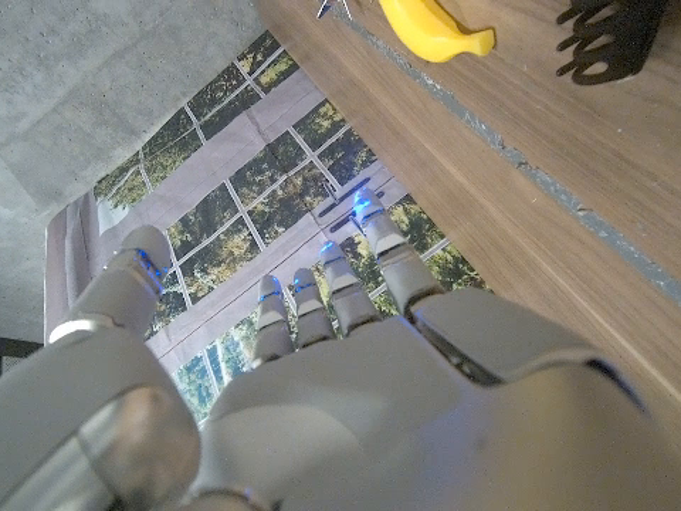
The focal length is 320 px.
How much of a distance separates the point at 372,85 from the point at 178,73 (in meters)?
0.711

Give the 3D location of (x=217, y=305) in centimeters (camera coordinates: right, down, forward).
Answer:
(-25.5, 9.5, 62.7)

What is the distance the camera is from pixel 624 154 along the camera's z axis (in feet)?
0.724

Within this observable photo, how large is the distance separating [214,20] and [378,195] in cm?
69.2

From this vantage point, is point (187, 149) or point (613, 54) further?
point (187, 149)

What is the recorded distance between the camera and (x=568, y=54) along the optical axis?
216mm

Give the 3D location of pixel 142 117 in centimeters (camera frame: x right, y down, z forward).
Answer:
(-61.0, -39.1, 91.8)

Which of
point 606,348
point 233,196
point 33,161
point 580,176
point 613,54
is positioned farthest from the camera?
point 33,161

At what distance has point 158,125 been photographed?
95.2 centimetres

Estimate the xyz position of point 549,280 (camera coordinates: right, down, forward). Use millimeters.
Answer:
(219, 25, 366)

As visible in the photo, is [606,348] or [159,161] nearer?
[606,348]

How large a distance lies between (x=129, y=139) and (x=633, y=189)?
1154 mm

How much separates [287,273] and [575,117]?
18.85 inches

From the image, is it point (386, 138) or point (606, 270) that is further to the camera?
point (386, 138)

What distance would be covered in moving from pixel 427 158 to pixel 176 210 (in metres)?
0.623

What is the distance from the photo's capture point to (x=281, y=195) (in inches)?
27.46

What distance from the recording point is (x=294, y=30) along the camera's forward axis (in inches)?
27.25

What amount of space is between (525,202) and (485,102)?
0.095m

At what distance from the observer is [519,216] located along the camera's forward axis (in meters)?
0.350

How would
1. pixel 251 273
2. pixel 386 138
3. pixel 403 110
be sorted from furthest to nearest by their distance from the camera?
pixel 251 273
pixel 386 138
pixel 403 110

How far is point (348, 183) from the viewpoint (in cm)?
66.3

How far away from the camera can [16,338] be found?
120.8 centimetres

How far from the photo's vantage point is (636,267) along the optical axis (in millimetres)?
261
